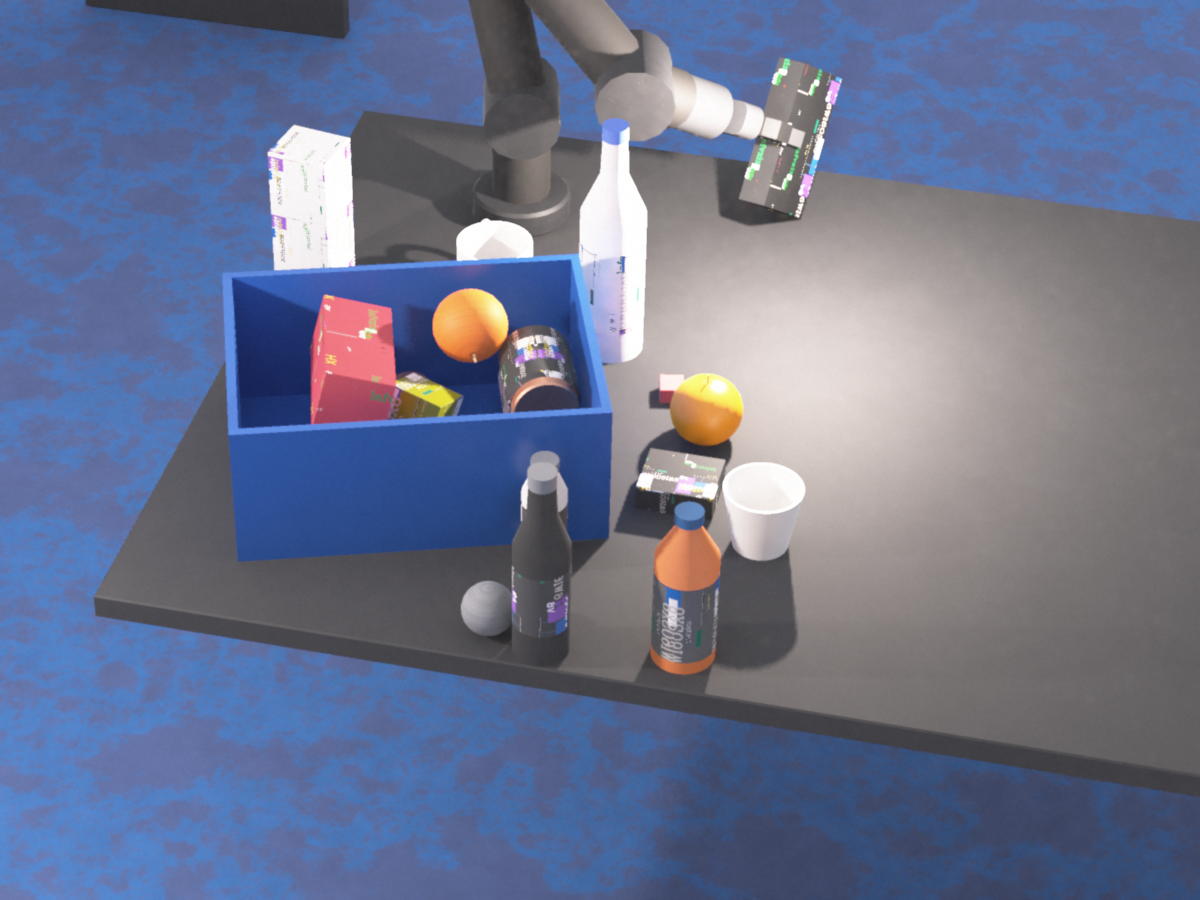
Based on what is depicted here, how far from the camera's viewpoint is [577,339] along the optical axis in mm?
3271

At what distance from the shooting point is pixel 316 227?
11.212 feet

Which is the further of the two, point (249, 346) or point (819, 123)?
point (819, 123)

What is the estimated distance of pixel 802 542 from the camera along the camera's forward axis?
3.164 m

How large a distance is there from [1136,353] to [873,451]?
0.382 m

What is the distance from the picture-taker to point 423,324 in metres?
3.316

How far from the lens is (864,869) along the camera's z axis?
12.277 feet

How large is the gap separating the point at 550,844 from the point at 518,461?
0.845 meters

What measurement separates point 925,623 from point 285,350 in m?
0.799

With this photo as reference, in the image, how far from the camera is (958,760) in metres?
3.906

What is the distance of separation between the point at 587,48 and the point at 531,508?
2.389 feet

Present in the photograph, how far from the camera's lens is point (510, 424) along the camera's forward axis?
3053 millimetres

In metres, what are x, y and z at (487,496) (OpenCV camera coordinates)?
(-0.120, 0.049, 3.108)

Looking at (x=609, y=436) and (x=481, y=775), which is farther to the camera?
(x=481, y=775)

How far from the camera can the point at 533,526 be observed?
2902 mm

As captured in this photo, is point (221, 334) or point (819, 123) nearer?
point (819, 123)

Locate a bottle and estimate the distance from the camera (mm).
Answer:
[614, 250], 3324 mm

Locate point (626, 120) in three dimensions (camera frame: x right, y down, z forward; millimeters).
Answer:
(31, -384, 3403)
